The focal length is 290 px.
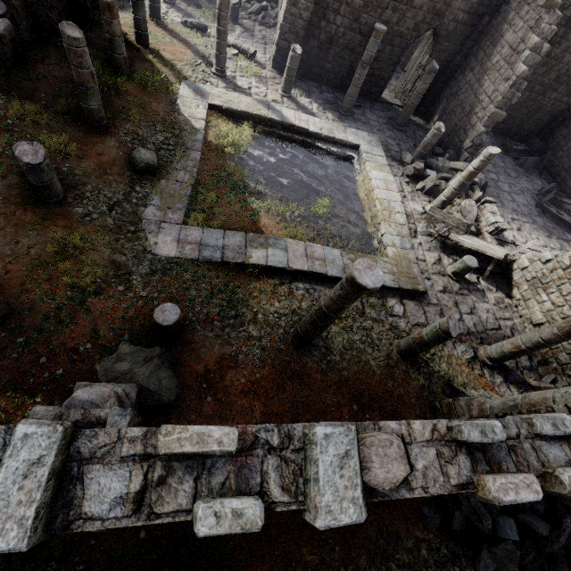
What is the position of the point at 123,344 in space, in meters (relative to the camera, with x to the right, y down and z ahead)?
(-3.72, 1.36, 6.55)

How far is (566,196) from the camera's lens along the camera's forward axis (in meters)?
18.8

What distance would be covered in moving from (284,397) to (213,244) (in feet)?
16.1

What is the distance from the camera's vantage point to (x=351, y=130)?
1471 centimetres

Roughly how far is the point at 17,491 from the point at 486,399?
8.95m

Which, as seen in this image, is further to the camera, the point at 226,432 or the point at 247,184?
the point at 247,184

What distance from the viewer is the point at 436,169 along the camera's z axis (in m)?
14.6

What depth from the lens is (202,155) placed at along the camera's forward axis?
11055mm

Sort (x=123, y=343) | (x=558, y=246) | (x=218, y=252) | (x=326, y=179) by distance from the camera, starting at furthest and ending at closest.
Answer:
1. (x=558, y=246)
2. (x=326, y=179)
3. (x=218, y=252)
4. (x=123, y=343)

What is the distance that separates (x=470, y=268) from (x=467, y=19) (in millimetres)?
14144

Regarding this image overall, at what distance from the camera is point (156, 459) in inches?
99.2

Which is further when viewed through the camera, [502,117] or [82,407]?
[502,117]

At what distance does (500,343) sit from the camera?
934cm

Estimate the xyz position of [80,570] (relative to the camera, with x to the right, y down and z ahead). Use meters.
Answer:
(-3.27, 4.55, 4.55)

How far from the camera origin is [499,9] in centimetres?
1441

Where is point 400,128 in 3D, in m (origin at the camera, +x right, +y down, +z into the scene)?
(6.73, -9.24, 16.75)

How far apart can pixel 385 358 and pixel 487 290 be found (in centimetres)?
644

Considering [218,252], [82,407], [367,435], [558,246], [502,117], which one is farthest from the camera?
[558,246]

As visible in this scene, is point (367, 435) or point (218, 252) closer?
point (367, 435)

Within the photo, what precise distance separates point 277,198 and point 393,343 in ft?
22.1

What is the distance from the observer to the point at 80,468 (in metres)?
2.36

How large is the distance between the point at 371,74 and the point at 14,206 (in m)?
18.8

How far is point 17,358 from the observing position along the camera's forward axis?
5836mm
